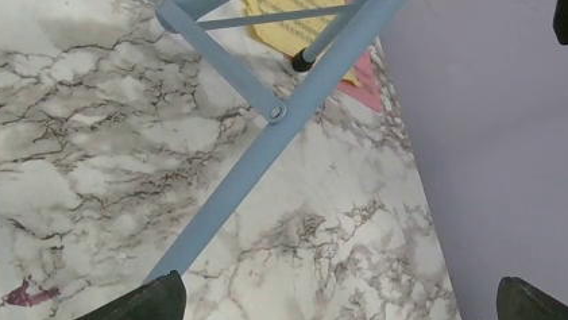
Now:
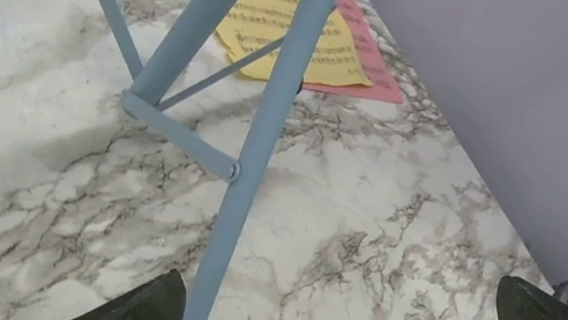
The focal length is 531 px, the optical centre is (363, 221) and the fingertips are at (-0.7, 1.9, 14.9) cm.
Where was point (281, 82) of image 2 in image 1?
[348, 45]
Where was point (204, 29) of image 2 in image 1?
out of view
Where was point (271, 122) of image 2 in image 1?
[327, 78]
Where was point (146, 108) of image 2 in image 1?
[186, 22]
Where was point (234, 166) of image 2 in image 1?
[280, 108]
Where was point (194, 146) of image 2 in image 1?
[240, 75]
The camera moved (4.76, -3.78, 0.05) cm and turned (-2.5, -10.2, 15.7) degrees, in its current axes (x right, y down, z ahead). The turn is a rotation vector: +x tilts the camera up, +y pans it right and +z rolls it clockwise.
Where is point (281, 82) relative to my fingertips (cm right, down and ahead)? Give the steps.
Match in image 1: (348, 45)
Lens distortion: small
With the camera's turn undone = (348, 45) rotated by (2.5, 10.2, -15.7) degrees = (391, 16)
Parallax in x = 391 - 281 = 110 px
Pixels from centre = 391 - 363 = 28 px
Depth = (focal length * move right - pixels from centre * move ahead) / parallax = (531 * 4.76 - 28 * 0.05) / 110 = (2527.56 - 1.4) / 110 = 2526.16 / 110 = 23.0 cm
Right of the camera = (x - centre x) * depth / focal length = (281 - 363) * 23.0 / 531 = -3.6 cm
Down from the camera = (y - centre y) * depth / focal length = (82 - 221) * 23.0 / 531 = -6.0 cm
From the fingertips = (right, down, depth) - fingertips = (-3.6, -6.0, 23.0) - (-0.7, 1.9, 14.9) = (-2.9, -7.9, 8.1) cm
If I closed now, would that point be between the fingertips? no
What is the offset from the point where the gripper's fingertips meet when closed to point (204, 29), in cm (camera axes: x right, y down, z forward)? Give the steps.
Match in image 1: out of view, so can't triangulate
Estimated depth ≈ 28.8 cm
Right of the camera = (x - centre x) * depth / focal length = (204 - 363) * 28.8 / 531 = -8.6 cm
Down from the camera = (y - centre y) * depth / focal length = (29 - 221) * 28.8 / 531 = -10.4 cm
From the fingertips = (right, down, depth) - fingertips = (-8.6, -10.4, 28.8) - (-0.7, 1.9, 14.9) = (-7.9, -12.3, 13.9) cm
If I closed now, would that point be between the fingertips? no
